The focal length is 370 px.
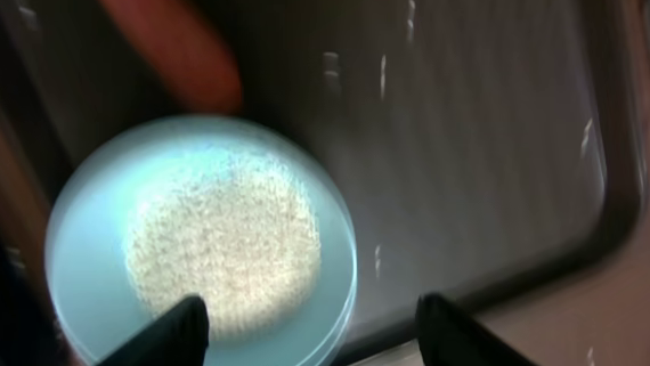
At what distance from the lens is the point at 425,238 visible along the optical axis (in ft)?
0.689

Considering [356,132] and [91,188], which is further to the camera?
[356,132]

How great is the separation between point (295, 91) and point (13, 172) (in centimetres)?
14.0

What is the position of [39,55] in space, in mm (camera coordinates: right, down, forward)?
(-130, -58, 162)

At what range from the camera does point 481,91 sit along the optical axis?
201mm

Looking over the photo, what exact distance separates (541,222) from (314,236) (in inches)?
5.69

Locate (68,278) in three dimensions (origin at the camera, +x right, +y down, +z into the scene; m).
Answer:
(-0.100, 0.037, 0.140)

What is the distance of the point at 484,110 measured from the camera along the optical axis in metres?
0.203

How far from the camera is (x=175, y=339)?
7.2cm

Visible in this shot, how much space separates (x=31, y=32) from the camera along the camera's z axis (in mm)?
160

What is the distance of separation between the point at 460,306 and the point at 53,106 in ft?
0.786

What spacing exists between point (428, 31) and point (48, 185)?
20.2cm

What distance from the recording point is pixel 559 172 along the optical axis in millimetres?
218

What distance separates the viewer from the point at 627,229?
232 millimetres

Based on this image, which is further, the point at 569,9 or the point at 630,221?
the point at 630,221

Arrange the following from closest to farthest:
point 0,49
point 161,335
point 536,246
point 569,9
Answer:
point 161,335 < point 0,49 < point 569,9 < point 536,246

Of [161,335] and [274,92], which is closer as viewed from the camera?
[161,335]

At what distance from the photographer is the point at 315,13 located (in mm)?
180

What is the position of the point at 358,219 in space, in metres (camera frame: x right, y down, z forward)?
(0.018, 0.020, 0.201)

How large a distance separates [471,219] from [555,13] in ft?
0.393

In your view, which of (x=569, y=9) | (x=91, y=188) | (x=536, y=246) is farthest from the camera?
(x=536, y=246)

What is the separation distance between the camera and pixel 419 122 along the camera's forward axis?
19.8cm

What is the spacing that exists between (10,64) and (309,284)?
0.169 meters
